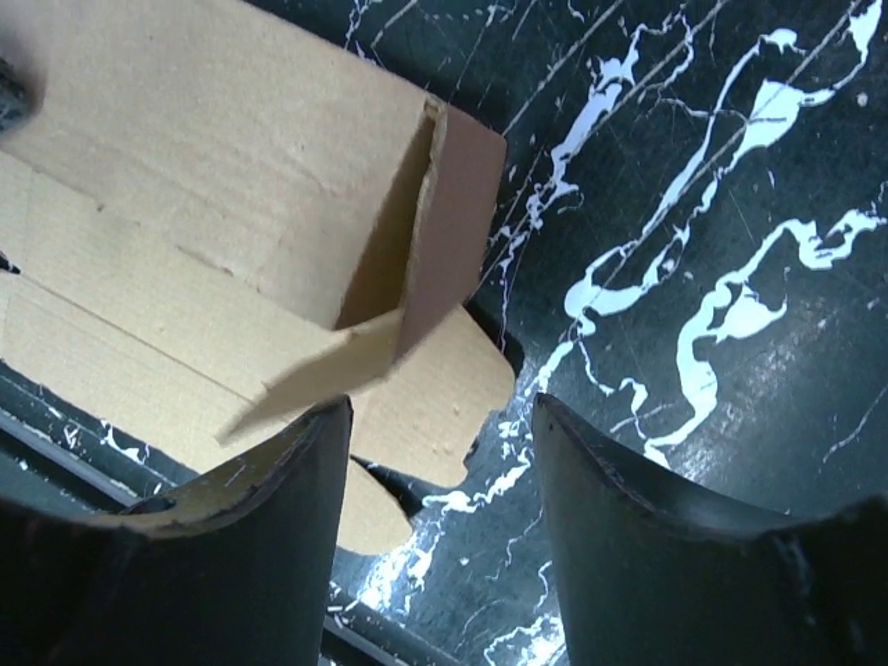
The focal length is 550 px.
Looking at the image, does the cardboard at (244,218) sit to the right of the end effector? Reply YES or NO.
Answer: NO
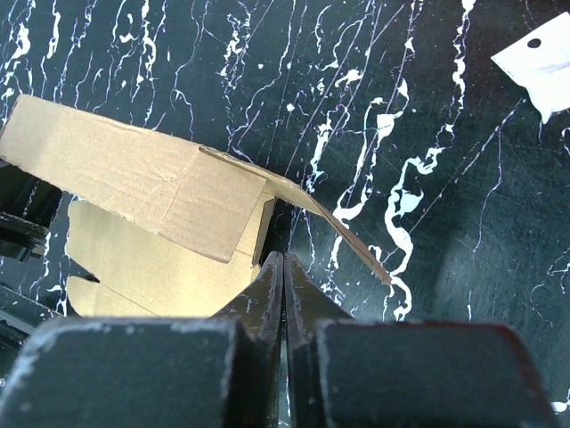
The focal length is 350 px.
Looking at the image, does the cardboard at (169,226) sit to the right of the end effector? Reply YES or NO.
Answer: NO
